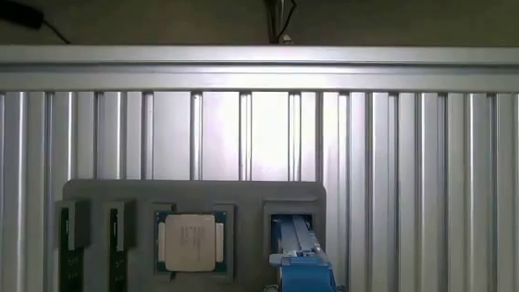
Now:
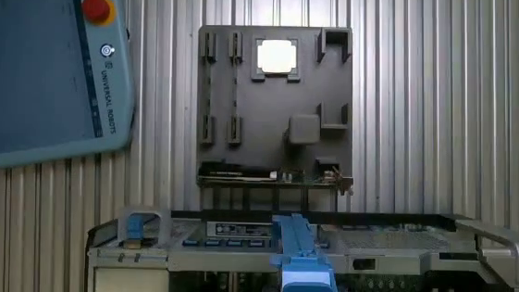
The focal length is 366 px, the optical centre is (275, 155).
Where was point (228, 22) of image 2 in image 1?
[115, 172]
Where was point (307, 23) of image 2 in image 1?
[249, 173]
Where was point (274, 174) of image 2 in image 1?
out of view
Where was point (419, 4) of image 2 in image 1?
[439, 132]
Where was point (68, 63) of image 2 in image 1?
out of view
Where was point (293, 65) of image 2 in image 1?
[219, 258]
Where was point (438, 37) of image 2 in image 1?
[471, 190]
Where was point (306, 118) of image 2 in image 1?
out of view
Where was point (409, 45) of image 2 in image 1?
[422, 206]
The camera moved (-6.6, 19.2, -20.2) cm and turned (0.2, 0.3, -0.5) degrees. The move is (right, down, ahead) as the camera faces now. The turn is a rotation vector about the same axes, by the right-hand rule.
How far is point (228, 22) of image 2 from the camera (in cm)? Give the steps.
Match in image 1: (115, 172)
Lens distortion: small
With the camera's turn undone = (115, 172) rotated by (-0.2, -0.3, 0.5) degrees = (113, 172)
Parallax in y = 172 - 22 = 150 px
Pixels from centre = 172 - 155 = 17 px
Depth = (focal length · move down - pixels from centre · move ahead) / parallax = (366 · 19.2 - 17 · (-20.2)) / 150 = (7027.2 - (-343.4)) / 150 = 7370.6 / 150 = 49.1 cm
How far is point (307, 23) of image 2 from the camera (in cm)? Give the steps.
Match in image 1: (249, 173)
Lens distortion: small
With the camera's turn undone = (249, 173) rotated by (-0.2, -0.3, 0.5) degrees = (247, 174)
Parallax in y = 174 - 23 = 151 px
Pixels from centre = 174 - 155 = 19 px
Depth = (focal length · move down - pixels from centre · move ahead) / parallax = (366 · 19.2 - 19 · (-20.2)) / 151 = (7027.2 - (-383.8)) / 151 = 7411 / 151 = 49.1 cm
